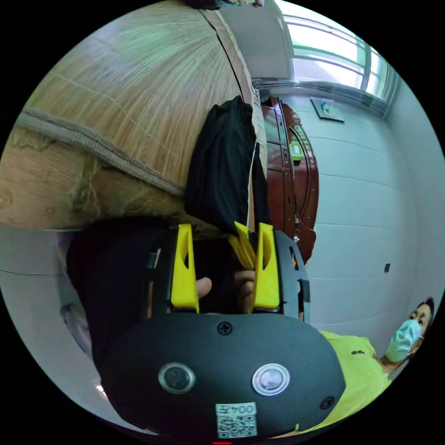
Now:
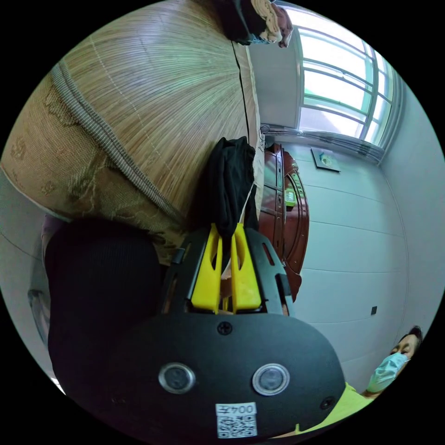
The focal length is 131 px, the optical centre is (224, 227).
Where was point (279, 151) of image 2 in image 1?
[277, 104]
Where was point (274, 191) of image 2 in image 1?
[278, 146]
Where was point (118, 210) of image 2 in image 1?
[126, 206]
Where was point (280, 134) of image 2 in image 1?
[275, 87]
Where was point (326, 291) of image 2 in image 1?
[340, 246]
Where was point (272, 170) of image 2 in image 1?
[273, 124]
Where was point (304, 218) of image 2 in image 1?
[313, 171]
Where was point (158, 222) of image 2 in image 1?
[169, 205]
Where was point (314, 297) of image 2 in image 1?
[329, 252]
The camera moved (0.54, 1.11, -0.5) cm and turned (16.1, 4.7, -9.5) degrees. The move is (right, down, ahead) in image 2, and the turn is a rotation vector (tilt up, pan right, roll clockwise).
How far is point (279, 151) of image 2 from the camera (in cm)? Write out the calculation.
Same point in image 1: (277, 104)
Lens distortion: too large to triangulate
Depth by eye ~ 190.2 cm
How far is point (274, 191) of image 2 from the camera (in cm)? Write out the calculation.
Same point in image 1: (278, 146)
Lens distortion: too large to triangulate
Depth by eye ~ 151.5 cm
